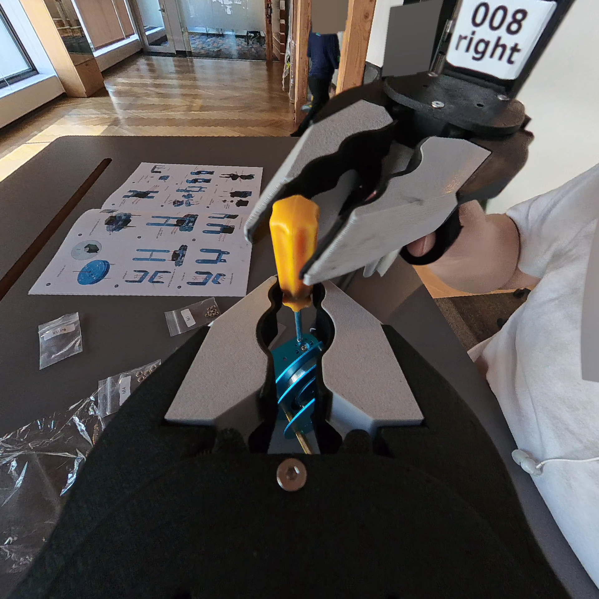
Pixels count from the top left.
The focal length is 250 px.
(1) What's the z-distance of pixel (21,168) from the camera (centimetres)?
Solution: It's roughly 55.1 cm from the lens.
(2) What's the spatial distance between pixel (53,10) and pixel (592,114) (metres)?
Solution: Roughly 6.989 m.
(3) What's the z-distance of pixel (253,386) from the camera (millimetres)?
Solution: Somewhere near 72 mm.
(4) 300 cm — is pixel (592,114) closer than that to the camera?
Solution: Yes
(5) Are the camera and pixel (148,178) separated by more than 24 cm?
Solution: Yes
